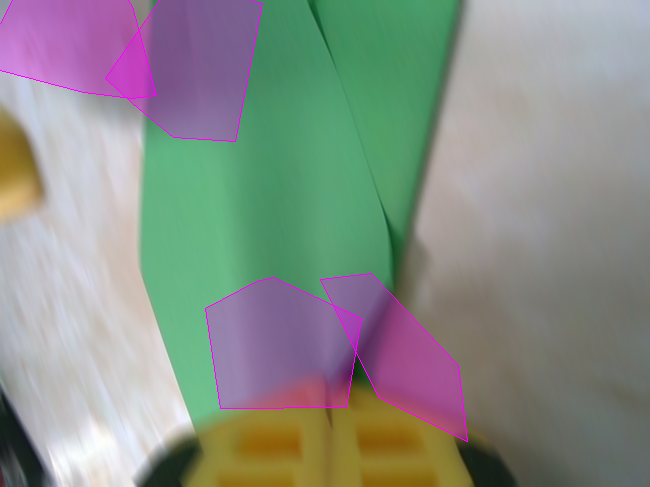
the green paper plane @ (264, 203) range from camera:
0.10 meters
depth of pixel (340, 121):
0.08 meters
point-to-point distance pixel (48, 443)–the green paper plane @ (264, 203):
0.27 meters
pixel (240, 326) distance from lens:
0.11 meters
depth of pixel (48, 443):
0.26 meters
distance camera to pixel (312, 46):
0.08 meters
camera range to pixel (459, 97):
0.07 meters
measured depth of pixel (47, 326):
0.23 meters
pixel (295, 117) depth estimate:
0.09 meters
